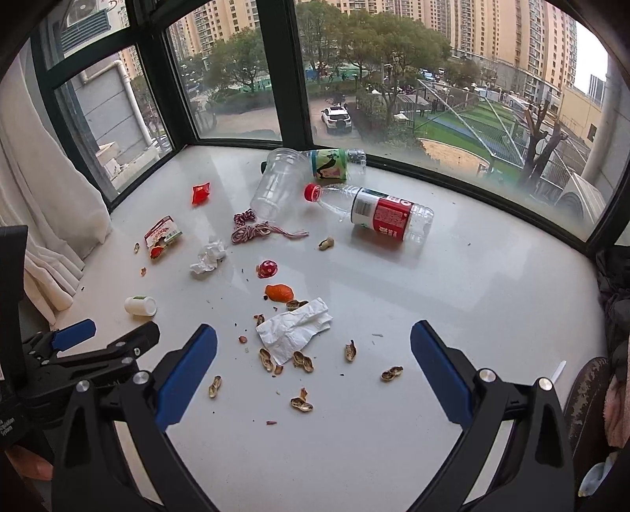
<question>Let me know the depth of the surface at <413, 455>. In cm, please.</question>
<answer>about 19.1 cm</answer>
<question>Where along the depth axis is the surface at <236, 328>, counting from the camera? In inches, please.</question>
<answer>about 12.5 in</answer>
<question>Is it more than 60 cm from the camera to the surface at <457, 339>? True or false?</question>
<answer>false</answer>
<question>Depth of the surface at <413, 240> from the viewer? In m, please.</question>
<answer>about 0.356 m</answer>
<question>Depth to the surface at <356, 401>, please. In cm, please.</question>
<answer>about 24.4 cm</answer>
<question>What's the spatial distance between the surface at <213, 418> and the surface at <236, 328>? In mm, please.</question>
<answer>about 133 mm</answer>
